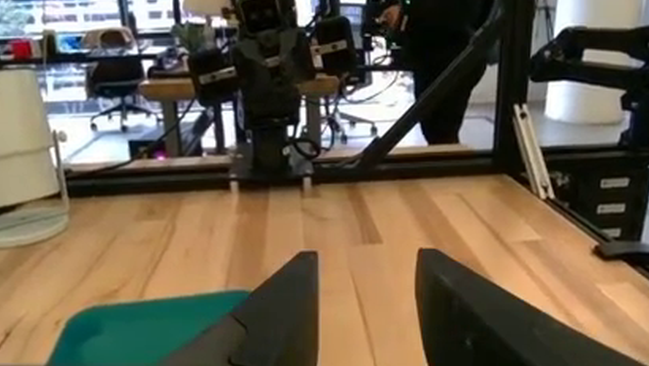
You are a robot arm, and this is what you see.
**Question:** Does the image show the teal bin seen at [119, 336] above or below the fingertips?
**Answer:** below

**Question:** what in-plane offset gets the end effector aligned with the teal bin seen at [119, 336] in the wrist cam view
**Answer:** left: 15.0 centimeters, down: 15.9 centimeters

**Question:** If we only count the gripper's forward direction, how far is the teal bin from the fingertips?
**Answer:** 19.3 centimeters

